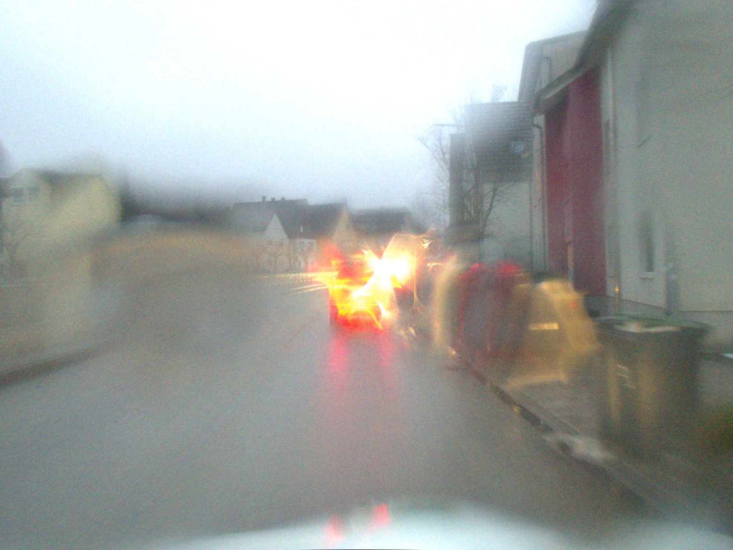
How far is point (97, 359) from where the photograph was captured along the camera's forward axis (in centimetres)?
1233

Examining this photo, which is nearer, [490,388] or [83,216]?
[490,388]

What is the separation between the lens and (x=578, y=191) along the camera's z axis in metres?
21.6

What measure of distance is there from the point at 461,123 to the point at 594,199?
6370 millimetres

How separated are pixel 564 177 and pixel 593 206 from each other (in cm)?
280

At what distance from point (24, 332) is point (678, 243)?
11.2m

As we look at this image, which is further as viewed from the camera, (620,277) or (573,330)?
(620,277)

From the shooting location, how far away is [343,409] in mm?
8272

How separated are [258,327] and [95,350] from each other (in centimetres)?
680

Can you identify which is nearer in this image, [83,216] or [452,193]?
[452,193]

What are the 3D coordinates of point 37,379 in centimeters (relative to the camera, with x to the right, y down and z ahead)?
(-444, 135, 994)

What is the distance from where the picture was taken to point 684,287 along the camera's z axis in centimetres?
1298

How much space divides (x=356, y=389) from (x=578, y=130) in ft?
47.5

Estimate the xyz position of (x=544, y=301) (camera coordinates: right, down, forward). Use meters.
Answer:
(3.04, 0.43, 12.65)

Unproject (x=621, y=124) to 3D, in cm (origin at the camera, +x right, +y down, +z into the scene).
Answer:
(639, -358, 1857)

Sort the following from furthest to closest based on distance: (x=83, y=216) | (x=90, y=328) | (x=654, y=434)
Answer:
1. (x=83, y=216)
2. (x=90, y=328)
3. (x=654, y=434)

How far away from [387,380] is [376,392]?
83 cm

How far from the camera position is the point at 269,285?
41953mm

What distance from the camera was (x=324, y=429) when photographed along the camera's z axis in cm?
723

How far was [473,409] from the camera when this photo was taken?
27.9 feet

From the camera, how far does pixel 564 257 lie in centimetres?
2404

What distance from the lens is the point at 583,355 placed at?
12.8 meters

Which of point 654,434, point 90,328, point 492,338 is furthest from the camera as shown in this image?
point 90,328
